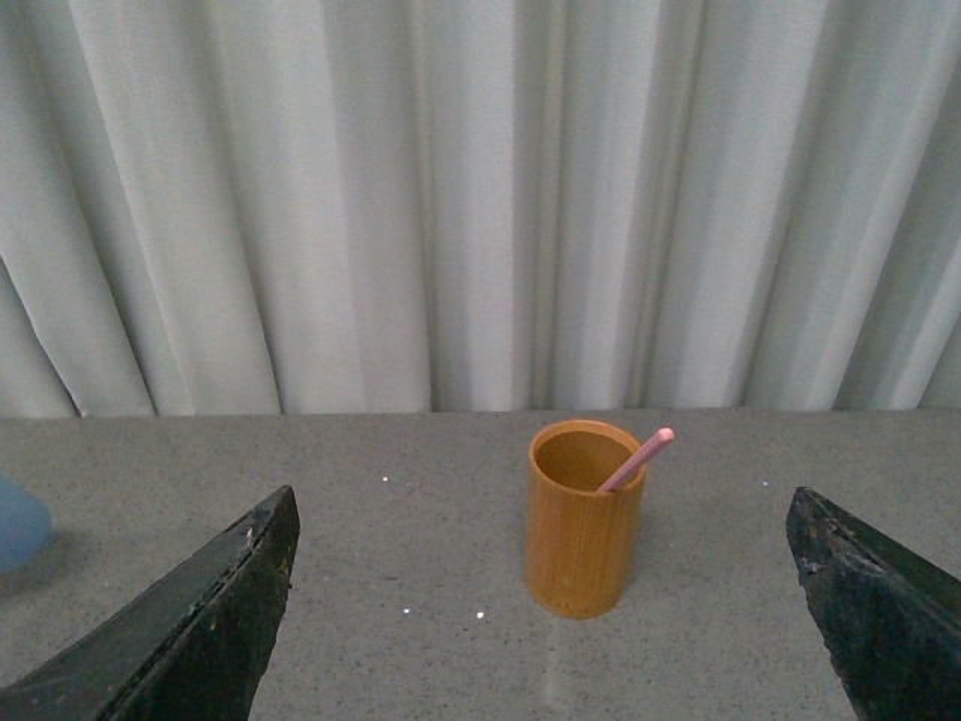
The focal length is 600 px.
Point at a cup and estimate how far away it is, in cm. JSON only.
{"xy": [581, 529], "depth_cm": 39.8}
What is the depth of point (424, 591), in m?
0.47
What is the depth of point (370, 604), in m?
0.46
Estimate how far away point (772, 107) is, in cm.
52.5
